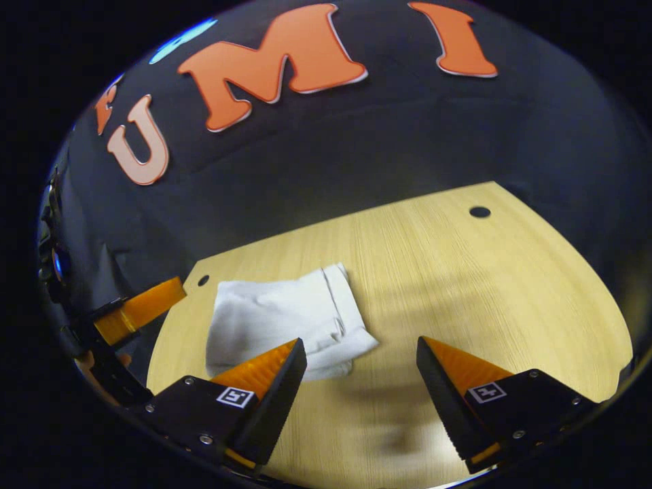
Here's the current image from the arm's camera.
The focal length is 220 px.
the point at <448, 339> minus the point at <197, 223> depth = -16.9 inches
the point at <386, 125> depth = 16.3 inches
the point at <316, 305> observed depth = 13.6 inches
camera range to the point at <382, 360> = 10.2 inches
